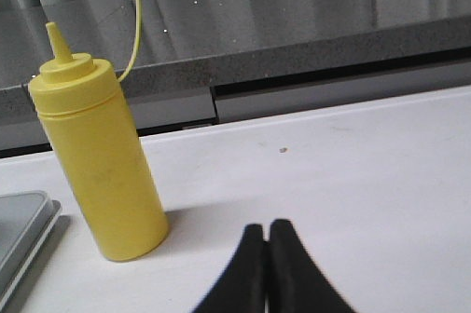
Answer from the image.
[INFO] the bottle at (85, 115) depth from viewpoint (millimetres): 321
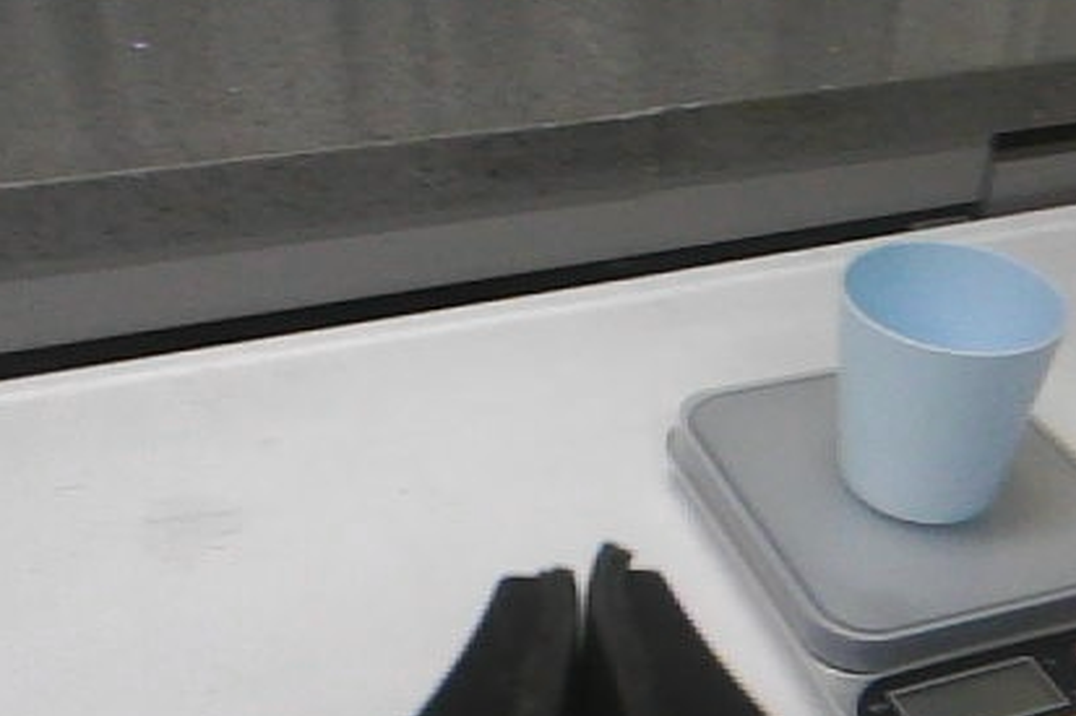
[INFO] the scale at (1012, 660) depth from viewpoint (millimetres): 432
